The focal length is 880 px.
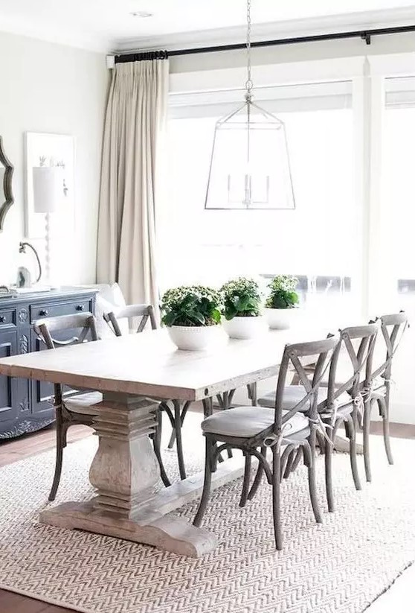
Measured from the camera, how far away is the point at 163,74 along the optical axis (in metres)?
6.46

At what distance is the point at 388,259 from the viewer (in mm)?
5898

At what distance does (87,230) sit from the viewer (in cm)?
662

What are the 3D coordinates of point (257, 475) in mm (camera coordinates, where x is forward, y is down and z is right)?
(4148, 795, 236)

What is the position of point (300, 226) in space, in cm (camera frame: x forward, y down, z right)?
(623, -56, 66)

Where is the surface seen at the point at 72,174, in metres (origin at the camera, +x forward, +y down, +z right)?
(6.40, -0.96, -0.98)

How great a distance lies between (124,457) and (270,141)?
5.38ft

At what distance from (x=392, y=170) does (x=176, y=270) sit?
5.95ft

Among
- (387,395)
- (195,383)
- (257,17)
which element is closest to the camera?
(195,383)

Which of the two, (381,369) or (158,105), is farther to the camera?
(158,105)

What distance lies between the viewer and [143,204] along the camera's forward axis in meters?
6.52

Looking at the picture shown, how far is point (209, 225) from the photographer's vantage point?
6.61 meters

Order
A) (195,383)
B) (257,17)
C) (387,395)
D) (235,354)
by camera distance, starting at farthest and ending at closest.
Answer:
(257,17) > (387,395) > (235,354) > (195,383)

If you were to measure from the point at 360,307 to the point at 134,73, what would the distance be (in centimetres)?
244

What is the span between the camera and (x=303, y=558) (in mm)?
3564

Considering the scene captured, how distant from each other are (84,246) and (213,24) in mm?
1862

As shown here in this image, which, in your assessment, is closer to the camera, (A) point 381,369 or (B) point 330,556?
(B) point 330,556

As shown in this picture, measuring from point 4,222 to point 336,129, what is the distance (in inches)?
92.0

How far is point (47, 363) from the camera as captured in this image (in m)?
3.74

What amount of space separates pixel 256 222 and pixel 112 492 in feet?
10.0

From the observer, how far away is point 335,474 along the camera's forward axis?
15.4 ft

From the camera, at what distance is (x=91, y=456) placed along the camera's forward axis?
511 cm

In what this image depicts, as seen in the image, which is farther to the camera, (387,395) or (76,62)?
(76,62)
